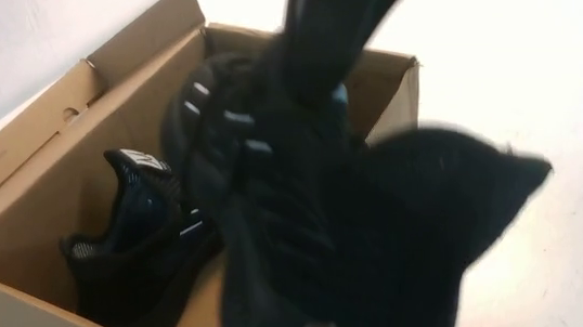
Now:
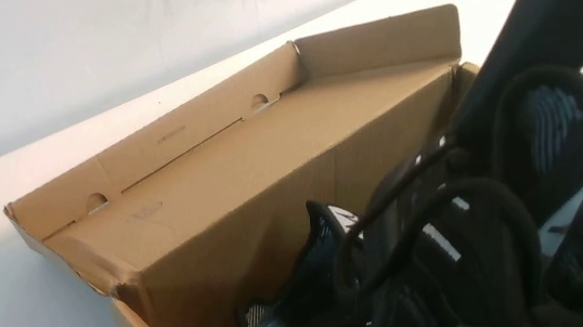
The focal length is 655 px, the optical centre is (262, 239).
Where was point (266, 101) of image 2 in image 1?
[76, 113]
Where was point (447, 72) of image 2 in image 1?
[196, 33]
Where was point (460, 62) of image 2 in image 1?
[205, 24]
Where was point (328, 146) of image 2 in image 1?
[113, 109]
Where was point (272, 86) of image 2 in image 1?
[77, 98]
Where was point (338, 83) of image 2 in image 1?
[128, 77]
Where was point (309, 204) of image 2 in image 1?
[106, 154]
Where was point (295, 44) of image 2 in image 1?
[87, 60]
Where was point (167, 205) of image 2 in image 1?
out of view
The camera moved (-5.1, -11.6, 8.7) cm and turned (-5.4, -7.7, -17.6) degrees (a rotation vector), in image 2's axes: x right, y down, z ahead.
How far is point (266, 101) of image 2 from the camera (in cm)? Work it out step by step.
In image 1: (76, 113)
Lens distortion: small
Without the rotation = (76, 113) rotated by (5.4, 7.7, 17.6) degrees = (219, 15)
Disparity in y = 15 - 101 = -86 px
Pixels from centre = 15 - 239 = -224 px
Depth = (focal length * move down - pixels from centre * move ahead) / disparity = (655 * (-11.6) - (-224) * 8.7) / (-86) = (-7598 - (-1948.8)) / (-86) = -5649.2 / (-86) = 65.7 cm
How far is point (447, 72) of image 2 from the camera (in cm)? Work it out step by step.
In image 1: (196, 33)
Lens distortion: small
Without the rotation = (196, 33) rotated by (5.4, 7.7, 17.6) degrees = (360, -34)
Disparity in y = -34 - 72 = -106 px
Pixels from centre = -34 - 239 = -273 px
Depth = (focal length * move down - pixels from centre * move ahead) / disparity = (655 * (-11.6) - (-273) * 8.7) / (-106) = (-7598 - (-2375.1)) / (-106) = -5222.9 / (-106) = 49.3 cm
